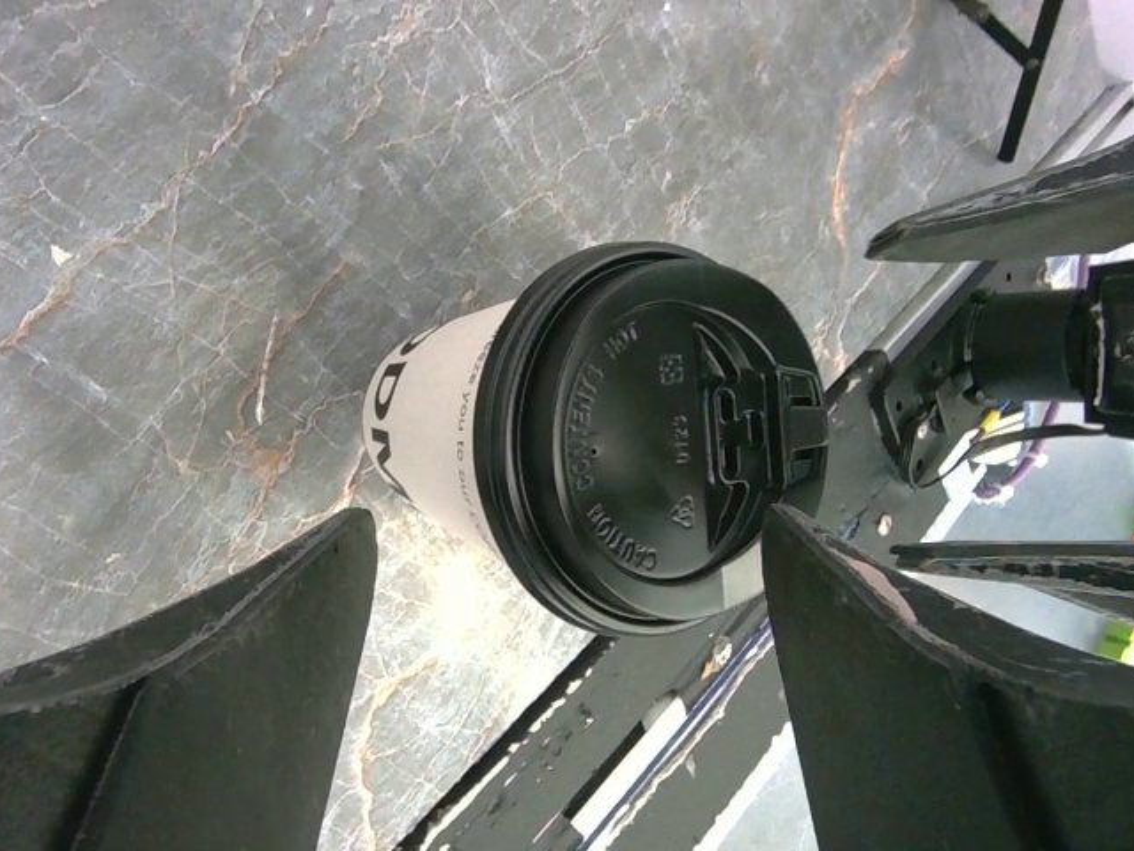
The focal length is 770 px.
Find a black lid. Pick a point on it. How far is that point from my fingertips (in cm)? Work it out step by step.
Where the fingertips would meet: pixel (565, 524), depth ≈ 14.9 cm
Black lid: pixel (660, 435), depth ≈ 16.2 cm
Forward = object depth - fingertip depth = 16.2 - 14.9 = 1.3 cm
Right of the fingertips ≈ 2.0 cm
Down from the fingertips ≈ -1.7 cm
Distance = √(forward² + right² + down²) = √(1.3² + 2.0² + (-1.7)²) = 2.9 cm
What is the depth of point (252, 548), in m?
0.23
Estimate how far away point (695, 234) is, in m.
0.33
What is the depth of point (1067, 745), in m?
0.06
